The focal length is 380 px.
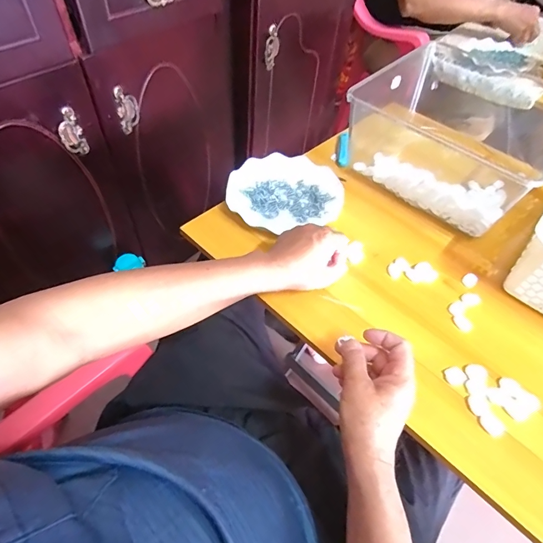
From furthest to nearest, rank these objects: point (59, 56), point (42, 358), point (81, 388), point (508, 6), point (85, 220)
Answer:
point (508, 6) → point (85, 220) → point (59, 56) → point (81, 388) → point (42, 358)

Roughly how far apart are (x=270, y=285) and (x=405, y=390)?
0.183 meters

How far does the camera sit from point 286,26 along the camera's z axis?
86.0 cm

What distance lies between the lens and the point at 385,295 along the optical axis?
0.527 meters

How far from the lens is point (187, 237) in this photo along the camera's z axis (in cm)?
59.3

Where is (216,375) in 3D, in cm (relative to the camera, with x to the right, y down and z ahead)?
(-7.1, 13.4, 48.7)

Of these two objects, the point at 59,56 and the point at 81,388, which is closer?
the point at 81,388

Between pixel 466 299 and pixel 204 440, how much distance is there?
0.396 meters

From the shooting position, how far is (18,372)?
291 mm

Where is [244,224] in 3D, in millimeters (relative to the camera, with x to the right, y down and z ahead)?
(-41, -72, 578)

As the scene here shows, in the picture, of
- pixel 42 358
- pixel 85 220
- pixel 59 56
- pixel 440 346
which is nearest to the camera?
pixel 42 358

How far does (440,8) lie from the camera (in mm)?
1071

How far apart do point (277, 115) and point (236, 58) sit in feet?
0.757

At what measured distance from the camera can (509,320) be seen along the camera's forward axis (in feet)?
1.728

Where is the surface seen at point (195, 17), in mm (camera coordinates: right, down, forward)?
(-138, -460, 686)

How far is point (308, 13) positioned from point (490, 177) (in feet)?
1.841

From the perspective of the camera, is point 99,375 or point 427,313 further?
point 427,313

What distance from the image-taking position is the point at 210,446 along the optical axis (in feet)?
1.122

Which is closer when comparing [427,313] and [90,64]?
[427,313]

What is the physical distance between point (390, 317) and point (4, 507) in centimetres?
43.1

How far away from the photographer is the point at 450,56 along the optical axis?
3.226 ft

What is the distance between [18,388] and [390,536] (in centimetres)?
31.8

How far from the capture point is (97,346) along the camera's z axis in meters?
0.356
